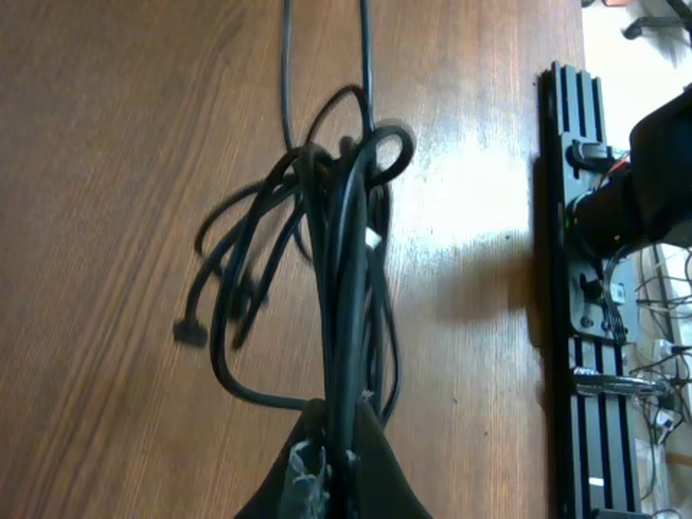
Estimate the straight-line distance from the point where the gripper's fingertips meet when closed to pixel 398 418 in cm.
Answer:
26.7

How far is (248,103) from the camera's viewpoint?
400mm

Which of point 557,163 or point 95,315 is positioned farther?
point 557,163

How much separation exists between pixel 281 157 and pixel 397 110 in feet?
0.421

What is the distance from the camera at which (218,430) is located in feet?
1.019

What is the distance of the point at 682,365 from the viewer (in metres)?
1.418

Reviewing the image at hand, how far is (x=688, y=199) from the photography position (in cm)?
30.1

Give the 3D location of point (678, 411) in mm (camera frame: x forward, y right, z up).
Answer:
(1393, 1006, -460)

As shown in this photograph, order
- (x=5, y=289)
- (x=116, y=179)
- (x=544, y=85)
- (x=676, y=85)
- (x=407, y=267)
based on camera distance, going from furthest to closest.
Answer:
(x=676, y=85) > (x=544, y=85) > (x=407, y=267) > (x=116, y=179) > (x=5, y=289)

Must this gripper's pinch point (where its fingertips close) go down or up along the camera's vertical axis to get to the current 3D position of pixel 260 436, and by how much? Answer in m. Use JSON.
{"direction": "down", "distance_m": 0.086}

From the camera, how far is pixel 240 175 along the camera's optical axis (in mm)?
376

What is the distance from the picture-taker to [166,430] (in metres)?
0.302

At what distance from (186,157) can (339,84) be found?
6.24 inches

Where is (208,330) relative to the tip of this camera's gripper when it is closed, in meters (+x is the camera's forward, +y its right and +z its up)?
(0.235, -0.097, -0.016)

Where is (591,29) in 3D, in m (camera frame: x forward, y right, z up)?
(1.935, 1.029, 0.963)

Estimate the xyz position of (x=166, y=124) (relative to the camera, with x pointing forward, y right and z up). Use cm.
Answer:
(37.3, -14.3, 10.7)

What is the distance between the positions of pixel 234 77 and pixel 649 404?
4.985ft

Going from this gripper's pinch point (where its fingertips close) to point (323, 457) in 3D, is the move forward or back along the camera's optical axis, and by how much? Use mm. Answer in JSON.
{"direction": "back", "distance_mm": 26}

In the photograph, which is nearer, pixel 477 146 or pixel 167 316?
pixel 167 316

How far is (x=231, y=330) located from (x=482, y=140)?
0.300 metres

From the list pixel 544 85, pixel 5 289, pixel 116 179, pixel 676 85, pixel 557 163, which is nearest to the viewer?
pixel 5 289

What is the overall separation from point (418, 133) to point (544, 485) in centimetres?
31.7

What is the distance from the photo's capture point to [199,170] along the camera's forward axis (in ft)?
1.206

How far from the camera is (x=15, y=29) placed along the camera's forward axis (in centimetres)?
36.6

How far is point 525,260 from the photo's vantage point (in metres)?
0.425

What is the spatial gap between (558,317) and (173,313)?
311mm

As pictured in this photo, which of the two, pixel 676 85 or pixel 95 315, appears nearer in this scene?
pixel 95 315
